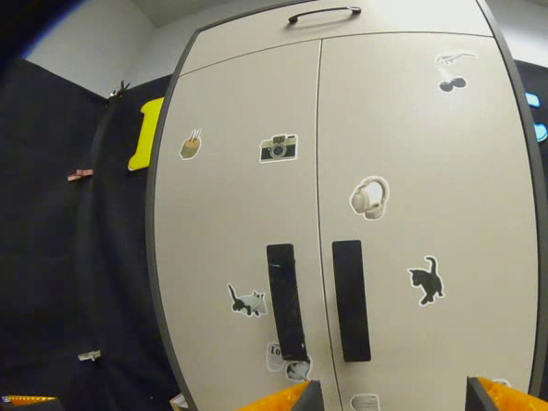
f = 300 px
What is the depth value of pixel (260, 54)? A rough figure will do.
41 cm
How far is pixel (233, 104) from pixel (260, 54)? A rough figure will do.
10 cm
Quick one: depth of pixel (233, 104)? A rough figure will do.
41 cm
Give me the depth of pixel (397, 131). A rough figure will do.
31 cm
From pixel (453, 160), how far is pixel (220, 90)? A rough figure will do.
35 cm
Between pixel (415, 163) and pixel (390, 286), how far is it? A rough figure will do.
16 cm
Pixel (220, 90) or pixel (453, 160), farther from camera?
Pixel (220, 90)
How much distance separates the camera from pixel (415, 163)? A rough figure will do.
30 cm
